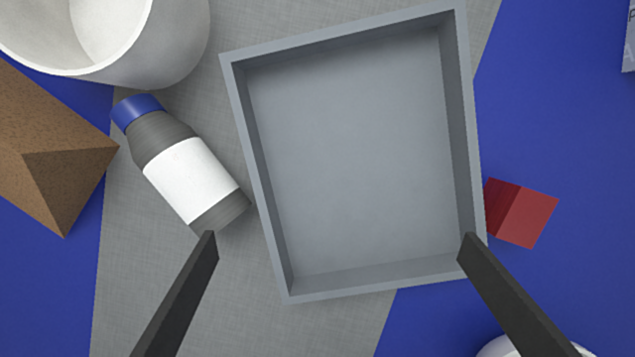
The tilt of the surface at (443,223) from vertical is 90 deg.
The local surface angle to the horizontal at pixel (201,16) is 88 deg.
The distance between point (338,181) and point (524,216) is 12.0 cm.
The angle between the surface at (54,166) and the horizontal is 90 deg.
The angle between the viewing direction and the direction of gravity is 11 deg.
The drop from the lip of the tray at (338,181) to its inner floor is 2.4 cm.
